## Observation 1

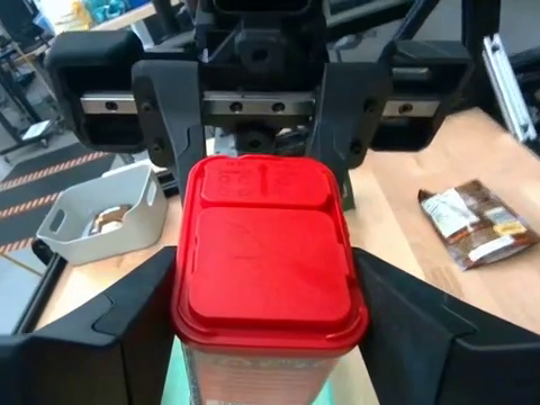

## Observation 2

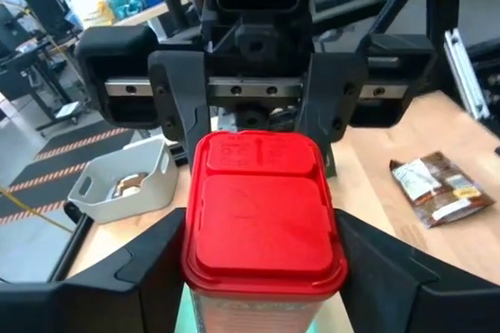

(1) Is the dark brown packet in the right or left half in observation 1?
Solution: Right
